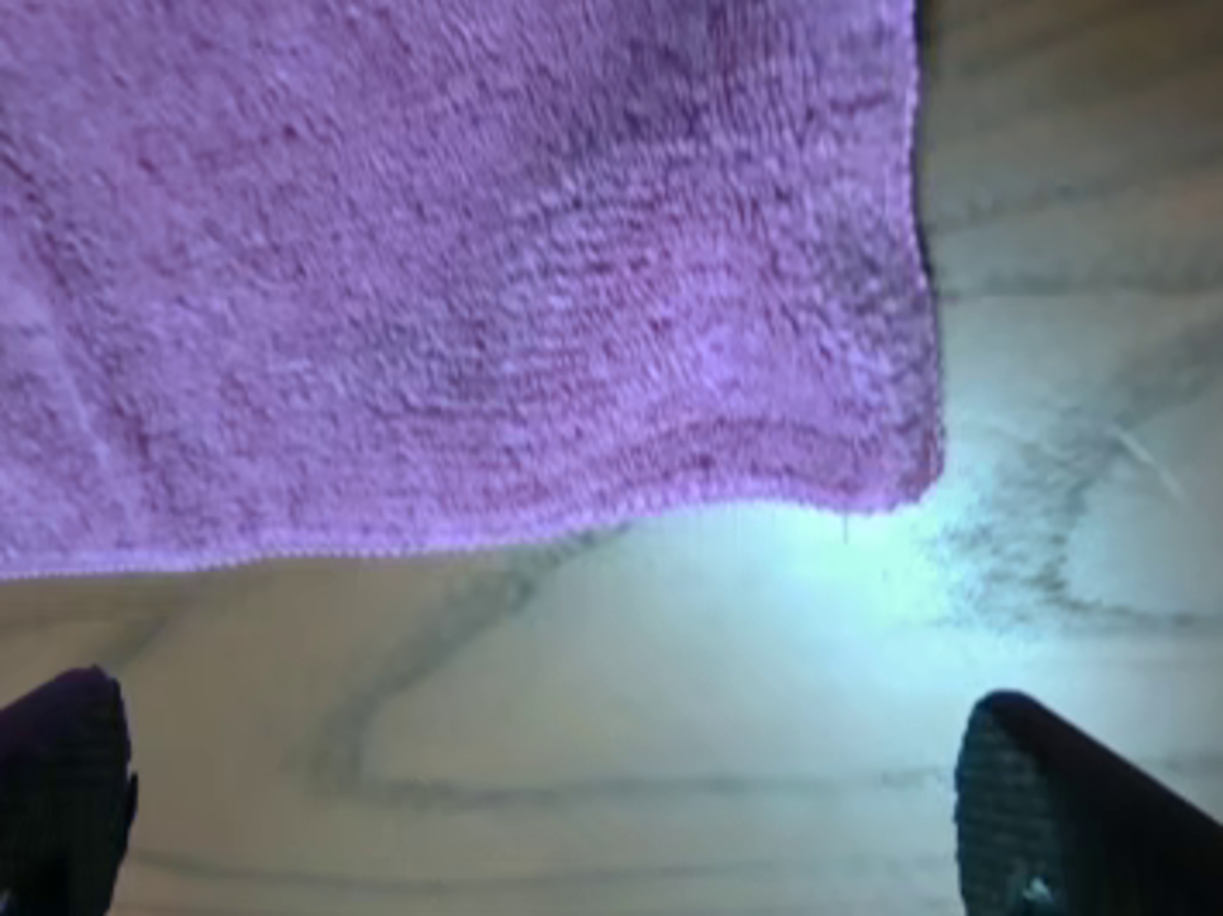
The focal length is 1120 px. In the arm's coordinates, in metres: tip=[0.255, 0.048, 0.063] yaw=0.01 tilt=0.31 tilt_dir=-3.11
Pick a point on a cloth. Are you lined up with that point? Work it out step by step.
Cloth: pixel (180, 156)
Where the gripper would land: (708, 389)
Offset right in the picture ≈ -0.086 m
Offset up in the picture ≈ 0.027 m
Picture right, in the arm's axes = (cos(yaw), sin(yaw)) = (cos(0.01), sin(0.01)) = (1.000, 0.010)
Picture up, in the arm's axes = (-sin(yaw), cos(yaw)) = (-0.010, 1.000)
Move = offset right × picture right + offset up × picture up = -0.086 × (1.000, 0.010) + 0.027 × (-0.010, 1.000) = (-0.086, 0.026) m
Goal = tip + move = (0.255, 0.048) + (-0.086, 0.026) = (0.169, 0.074) m
Length of the move = √((-0.086)² + 0.026²) = 0.090 m
Lined up (within 0.02 m)? 0.090 ≥ 0.02, so no
